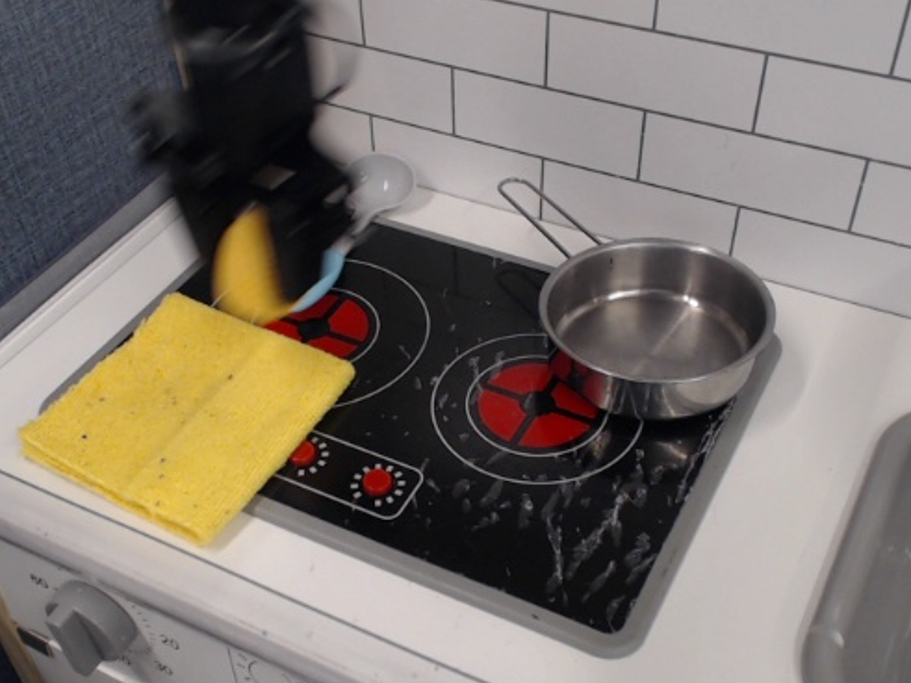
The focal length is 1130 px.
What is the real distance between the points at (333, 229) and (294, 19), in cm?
7.5
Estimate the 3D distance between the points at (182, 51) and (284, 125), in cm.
5.0
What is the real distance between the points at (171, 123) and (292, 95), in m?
0.050
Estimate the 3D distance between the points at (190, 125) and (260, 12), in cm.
6.3
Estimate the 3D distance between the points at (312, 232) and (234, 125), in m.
0.049
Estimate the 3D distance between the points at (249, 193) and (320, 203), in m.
0.030
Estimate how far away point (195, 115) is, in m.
0.412
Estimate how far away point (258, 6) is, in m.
0.381
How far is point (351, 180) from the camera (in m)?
0.404
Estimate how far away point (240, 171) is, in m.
0.439
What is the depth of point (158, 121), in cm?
43.2
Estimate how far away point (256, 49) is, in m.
0.380
